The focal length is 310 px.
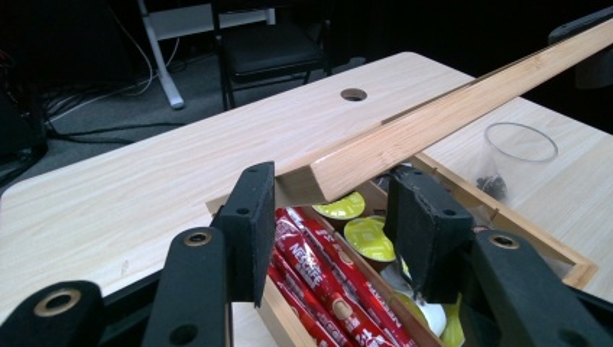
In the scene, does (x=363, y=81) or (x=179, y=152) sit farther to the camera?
(x=363, y=81)

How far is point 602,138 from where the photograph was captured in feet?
1.607

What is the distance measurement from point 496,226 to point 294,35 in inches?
50.77

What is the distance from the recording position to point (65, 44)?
157.2cm

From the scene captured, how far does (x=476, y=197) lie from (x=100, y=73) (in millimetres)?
1960

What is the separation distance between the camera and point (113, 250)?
0.344m

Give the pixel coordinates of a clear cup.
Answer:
[521,149]

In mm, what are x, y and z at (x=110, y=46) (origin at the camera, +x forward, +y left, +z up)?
(1567, 987, 638)

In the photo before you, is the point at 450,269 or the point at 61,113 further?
the point at 61,113

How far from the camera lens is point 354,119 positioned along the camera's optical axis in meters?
0.532

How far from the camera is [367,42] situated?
169.8 centimetres

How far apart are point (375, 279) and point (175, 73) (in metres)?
2.173

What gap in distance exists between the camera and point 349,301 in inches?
8.82

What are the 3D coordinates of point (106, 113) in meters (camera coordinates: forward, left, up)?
(1.716, 1.103, 0.332)

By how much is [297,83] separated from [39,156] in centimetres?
130.8

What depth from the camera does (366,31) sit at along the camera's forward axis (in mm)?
1676

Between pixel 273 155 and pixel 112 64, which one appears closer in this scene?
pixel 273 155

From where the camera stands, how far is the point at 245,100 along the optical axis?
67.20 inches
